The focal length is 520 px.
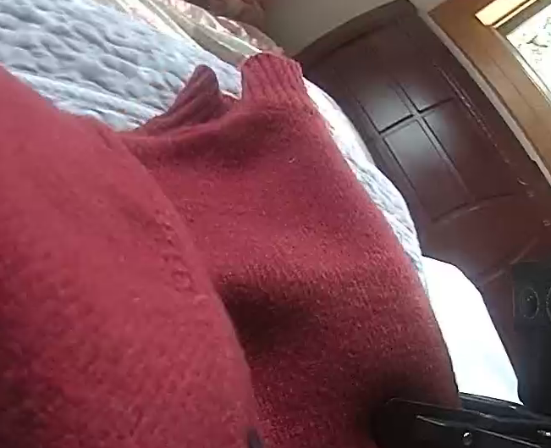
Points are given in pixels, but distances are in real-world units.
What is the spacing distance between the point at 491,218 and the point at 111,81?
1.315 meters

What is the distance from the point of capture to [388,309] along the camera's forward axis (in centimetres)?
16.2

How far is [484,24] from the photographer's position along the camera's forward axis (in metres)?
1.669

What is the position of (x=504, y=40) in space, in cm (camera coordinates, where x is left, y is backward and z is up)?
(-82.5, -162.3, 65.5)

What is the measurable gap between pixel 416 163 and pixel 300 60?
23.00 inches

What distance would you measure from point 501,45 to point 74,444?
188.4cm

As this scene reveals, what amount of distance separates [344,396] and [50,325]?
3.83 inches

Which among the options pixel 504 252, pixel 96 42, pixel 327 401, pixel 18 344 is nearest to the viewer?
pixel 18 344

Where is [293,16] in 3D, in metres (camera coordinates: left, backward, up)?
(-0.108, -2.046, 0.858)

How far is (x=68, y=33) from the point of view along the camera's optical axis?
1.056 feet

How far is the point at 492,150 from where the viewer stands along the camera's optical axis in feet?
4.876

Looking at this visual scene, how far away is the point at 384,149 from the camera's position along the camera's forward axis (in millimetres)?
1624

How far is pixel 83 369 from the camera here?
69 millimetres

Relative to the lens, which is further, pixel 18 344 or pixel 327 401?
pixel 327 401

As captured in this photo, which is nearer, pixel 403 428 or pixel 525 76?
pixel 403 428

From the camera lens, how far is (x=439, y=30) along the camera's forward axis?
1.721 meters

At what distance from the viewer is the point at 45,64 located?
0.292 m

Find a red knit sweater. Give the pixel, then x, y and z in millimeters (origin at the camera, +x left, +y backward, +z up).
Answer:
(70, 329), at (30, -72, -15)
